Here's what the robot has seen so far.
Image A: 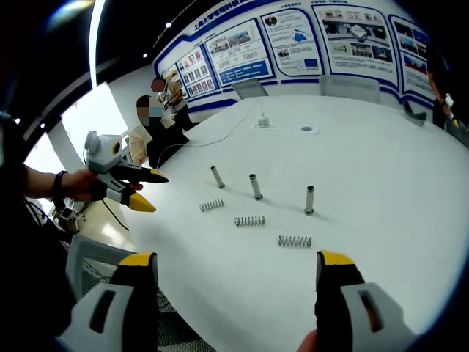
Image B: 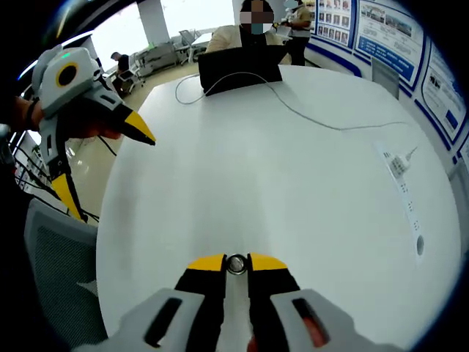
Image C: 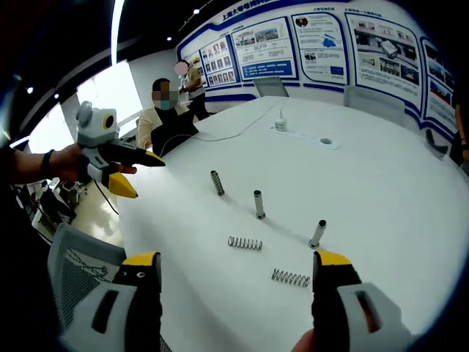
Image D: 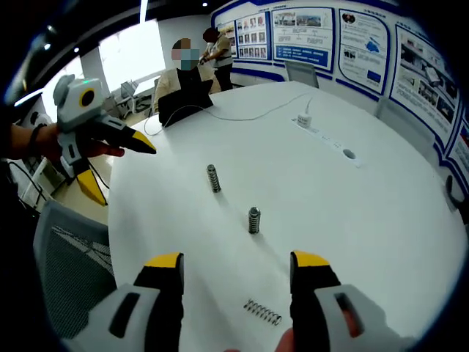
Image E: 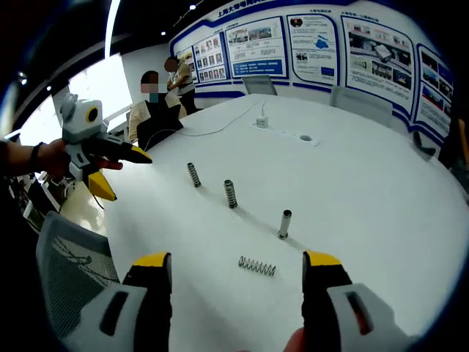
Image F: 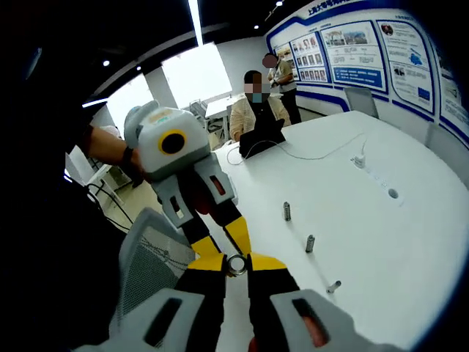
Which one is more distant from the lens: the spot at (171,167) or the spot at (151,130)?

The spot at (171,167)

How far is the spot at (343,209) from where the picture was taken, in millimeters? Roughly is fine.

325 mm

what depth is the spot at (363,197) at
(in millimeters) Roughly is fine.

322 mm

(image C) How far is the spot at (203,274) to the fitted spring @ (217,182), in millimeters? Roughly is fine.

172 mm

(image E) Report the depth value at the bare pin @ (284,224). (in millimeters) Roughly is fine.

192 mm

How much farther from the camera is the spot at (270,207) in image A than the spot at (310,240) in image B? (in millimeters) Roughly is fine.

118 mm

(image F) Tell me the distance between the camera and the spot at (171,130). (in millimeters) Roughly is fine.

119 mm

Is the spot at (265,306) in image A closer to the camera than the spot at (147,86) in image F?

Yes

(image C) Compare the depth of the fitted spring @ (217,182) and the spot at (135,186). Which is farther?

The spot at (135,186)

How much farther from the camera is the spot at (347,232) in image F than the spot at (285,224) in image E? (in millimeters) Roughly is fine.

82 mm

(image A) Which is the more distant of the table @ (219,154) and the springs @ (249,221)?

The table

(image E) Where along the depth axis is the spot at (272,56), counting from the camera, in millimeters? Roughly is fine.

1688 mm

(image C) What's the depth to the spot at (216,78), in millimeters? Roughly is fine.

2888 mm

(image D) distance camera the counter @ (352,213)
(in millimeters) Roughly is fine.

221 mm

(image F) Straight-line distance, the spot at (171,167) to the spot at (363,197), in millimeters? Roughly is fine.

456 mm

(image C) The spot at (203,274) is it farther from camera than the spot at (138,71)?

No

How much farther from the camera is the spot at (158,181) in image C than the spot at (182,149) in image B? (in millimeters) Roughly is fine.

168 mm

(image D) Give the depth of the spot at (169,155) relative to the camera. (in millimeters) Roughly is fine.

369 mm

